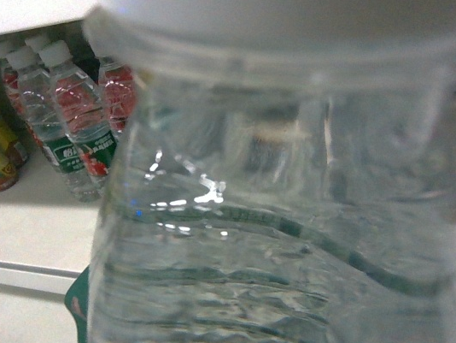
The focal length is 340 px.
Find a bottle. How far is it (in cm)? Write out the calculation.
Pixel: (61, 152)
Opposite edges: (17, 51), (80, 200)
Size in the image = √((80 − 17)² + (200 − 51)²) = 162 px
Real size ≈ 21.9 cm
Distance from the camera = focal length × real size / size in the image = 340 × 21.9 / 162 = 46.0 cm
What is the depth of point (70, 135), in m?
0.42
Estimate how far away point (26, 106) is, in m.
0.44
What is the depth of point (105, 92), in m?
0.38
